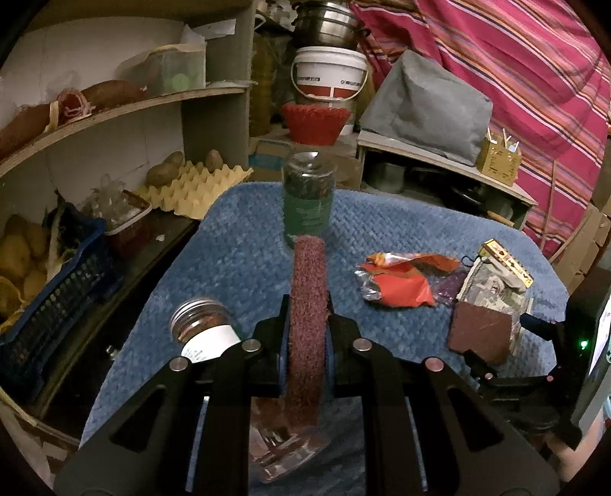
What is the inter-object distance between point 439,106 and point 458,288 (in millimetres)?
702

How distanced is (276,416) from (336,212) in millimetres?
311

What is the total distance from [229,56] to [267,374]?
76.1cm

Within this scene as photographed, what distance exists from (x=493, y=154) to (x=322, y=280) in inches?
35.25

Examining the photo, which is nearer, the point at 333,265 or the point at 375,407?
the point at 375,407

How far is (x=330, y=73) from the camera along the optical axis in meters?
0.708

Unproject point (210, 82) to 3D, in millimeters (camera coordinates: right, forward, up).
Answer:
(-290, 558, 490)

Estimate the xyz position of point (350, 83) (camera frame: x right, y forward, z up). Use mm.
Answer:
(173, 746, 611)

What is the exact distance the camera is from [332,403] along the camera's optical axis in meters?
0.159

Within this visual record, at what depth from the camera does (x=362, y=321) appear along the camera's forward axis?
22.9cm

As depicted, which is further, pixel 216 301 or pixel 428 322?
pixel 428 322

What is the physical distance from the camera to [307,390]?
0.081 m

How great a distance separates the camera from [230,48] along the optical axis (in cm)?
48.6

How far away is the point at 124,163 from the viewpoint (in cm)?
48.8

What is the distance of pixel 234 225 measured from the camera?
0.342m

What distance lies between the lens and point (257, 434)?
10.4 cm

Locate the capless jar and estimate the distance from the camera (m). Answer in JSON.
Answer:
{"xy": [204, 330], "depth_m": 0.151}
